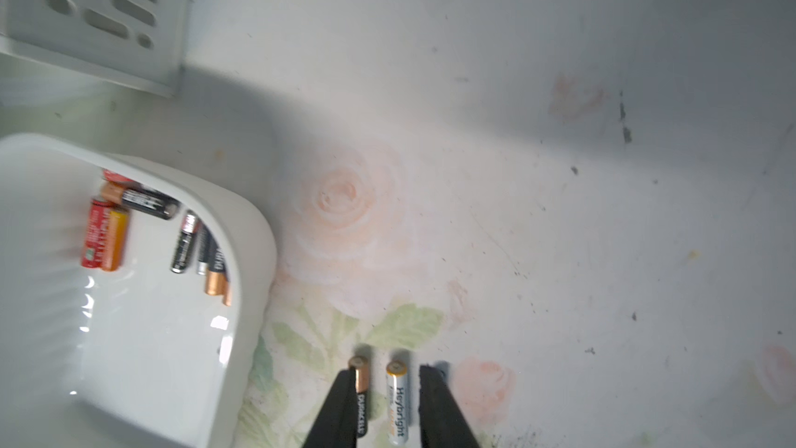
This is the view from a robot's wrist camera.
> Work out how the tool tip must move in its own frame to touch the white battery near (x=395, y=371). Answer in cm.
right: 1.1cm, down: 9.8cm, forward: 7.5cm
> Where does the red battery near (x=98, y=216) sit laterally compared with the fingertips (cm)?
left: 19.7cm
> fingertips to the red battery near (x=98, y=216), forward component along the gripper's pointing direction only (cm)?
roughly 12.7cm
